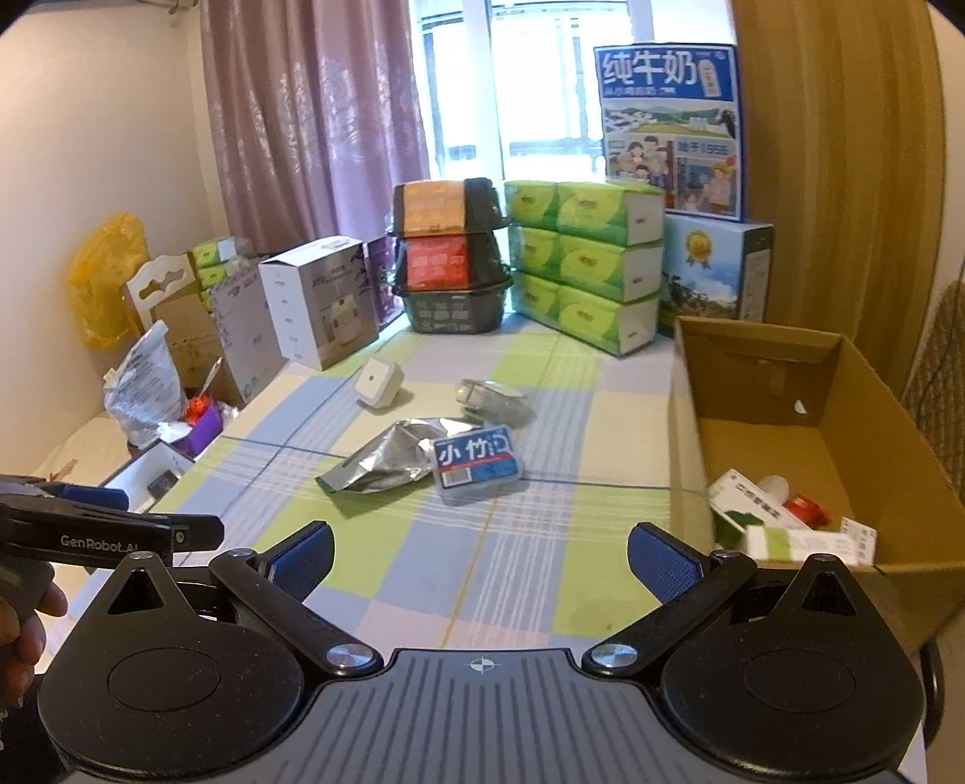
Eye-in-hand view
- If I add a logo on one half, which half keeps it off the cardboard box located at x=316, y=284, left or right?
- right
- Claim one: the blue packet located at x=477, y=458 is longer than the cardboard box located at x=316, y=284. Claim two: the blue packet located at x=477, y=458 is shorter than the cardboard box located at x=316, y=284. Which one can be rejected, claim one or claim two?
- claim one
